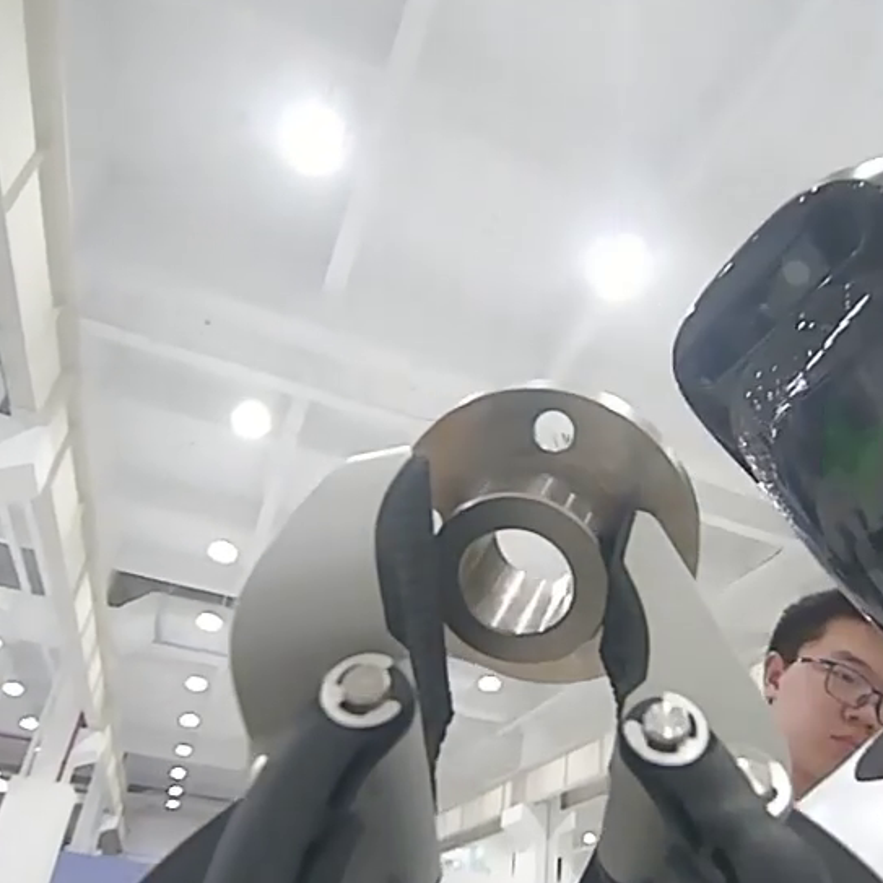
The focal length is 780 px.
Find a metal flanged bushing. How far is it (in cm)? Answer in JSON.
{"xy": [535, 474], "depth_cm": 13.4}
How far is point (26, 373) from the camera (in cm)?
572.4
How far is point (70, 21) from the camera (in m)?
4.610
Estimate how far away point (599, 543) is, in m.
0.133
